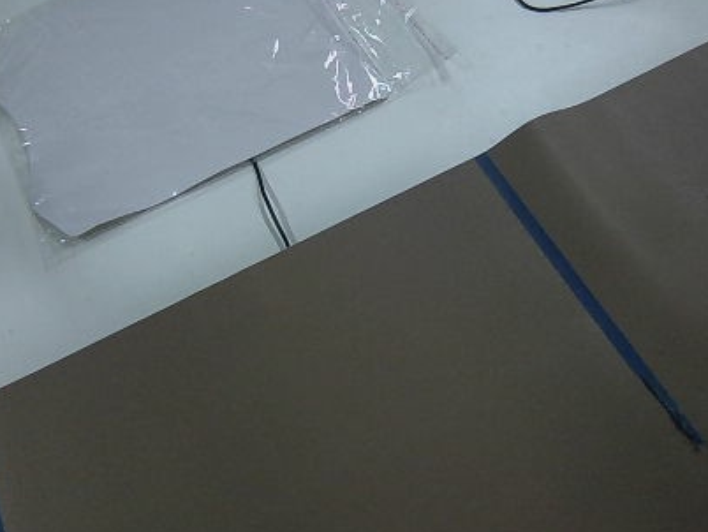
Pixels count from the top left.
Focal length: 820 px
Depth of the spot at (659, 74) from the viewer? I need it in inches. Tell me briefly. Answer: Along the camera's viewing axis, the spot at (659, 74) is 25 inches out.
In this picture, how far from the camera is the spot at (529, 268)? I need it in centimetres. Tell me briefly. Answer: The z-distance from the camera to the spot at (529, 268) is 56 centimetres.
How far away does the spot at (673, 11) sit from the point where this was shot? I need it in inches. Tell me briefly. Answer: The z-distance from the camera to the spot at (673, 11) is 32 inches.
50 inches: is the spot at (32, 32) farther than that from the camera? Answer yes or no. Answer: no
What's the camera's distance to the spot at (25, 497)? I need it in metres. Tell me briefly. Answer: The spot at (25, 497) sits 0.53 metres from the camera.
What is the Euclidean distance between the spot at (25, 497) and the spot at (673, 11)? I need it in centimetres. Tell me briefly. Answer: The 3D distance between the spot at (25, 497) and the spot at (673, 11) comes to 72 centimetres.
